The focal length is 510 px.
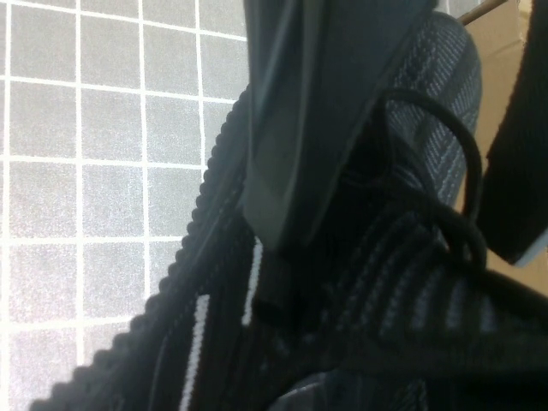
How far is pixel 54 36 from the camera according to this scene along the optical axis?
0.318 metres

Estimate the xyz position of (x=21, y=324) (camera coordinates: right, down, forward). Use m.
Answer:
(-0.136, 0.063, 0.288)

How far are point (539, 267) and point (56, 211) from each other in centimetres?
28.1

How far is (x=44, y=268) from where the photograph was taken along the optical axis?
297 mm

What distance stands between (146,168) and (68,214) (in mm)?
55

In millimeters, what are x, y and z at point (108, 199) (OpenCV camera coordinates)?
(-97, -7, 318)

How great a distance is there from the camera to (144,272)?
32.1cm

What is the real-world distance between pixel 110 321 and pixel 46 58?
0.163m

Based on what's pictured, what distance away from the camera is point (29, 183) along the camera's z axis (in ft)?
0.985

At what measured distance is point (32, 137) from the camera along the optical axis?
30.4 cm

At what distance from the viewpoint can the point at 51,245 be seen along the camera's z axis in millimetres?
301

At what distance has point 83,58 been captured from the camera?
12.72 inches

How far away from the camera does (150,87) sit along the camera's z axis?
0.339m

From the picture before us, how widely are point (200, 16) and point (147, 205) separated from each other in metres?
0.140

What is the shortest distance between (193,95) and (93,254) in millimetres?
125

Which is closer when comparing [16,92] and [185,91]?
[16,92]

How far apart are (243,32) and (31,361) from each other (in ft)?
0.835

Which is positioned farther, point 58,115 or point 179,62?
point 179,62

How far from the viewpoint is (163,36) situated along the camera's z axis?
0.348 m

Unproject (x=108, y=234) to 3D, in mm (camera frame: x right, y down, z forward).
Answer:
(-96, 14, 315)
